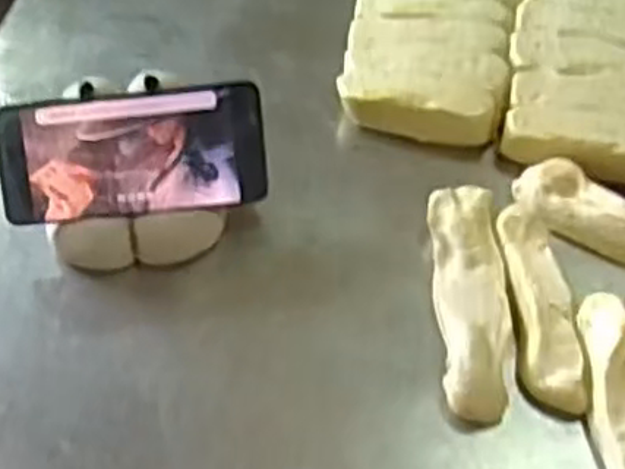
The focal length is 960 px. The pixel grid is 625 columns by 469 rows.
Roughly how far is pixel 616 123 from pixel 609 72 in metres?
0.039

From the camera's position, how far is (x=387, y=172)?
0.640m

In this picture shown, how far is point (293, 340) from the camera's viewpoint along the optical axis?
1.855 ft

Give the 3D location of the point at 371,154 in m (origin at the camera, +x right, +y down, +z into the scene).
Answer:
(0.039, -0.054, 0.651)

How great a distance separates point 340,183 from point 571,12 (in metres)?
0.194

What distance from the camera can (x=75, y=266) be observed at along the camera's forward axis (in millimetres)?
592

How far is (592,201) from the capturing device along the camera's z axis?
0.592m

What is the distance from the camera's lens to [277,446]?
52.6cm

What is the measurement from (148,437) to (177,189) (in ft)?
0.490

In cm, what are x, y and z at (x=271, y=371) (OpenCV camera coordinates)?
(-2.4, 7.7, 55.3)

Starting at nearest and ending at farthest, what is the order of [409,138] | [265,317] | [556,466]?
[556,466] < [265,317] < [409,138]

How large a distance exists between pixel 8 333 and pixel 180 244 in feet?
0.389

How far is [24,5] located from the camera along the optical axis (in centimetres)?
76.4

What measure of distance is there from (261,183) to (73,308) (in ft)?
0.455

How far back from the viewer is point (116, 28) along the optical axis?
2.436 ft

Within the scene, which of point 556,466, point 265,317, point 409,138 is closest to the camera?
point 556,466

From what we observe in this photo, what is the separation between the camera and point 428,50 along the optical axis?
0.649m

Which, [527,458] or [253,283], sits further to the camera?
[253,283]

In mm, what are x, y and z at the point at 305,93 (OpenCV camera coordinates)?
(-5, -102, 690)

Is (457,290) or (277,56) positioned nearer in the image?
(457,290)

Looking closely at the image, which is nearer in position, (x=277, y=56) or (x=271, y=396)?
(x=271, y=396)

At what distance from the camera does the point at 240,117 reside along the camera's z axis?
0.578 metres

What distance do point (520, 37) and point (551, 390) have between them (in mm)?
244
